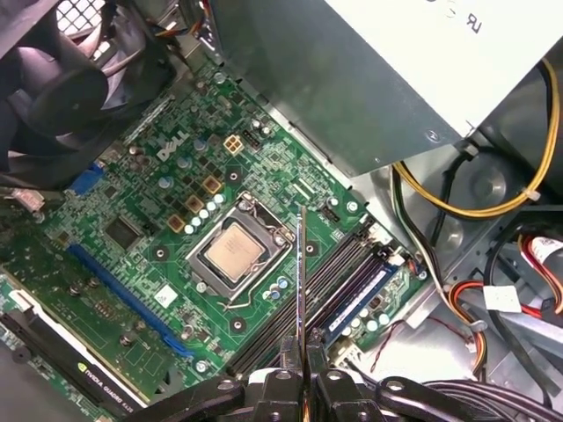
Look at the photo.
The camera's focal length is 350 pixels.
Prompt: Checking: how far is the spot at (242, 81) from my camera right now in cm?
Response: 25.9 centimetres.

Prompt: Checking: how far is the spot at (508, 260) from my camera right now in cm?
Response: 26.1 centimetres.

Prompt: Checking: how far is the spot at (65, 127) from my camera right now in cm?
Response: 15.4 centimetres.

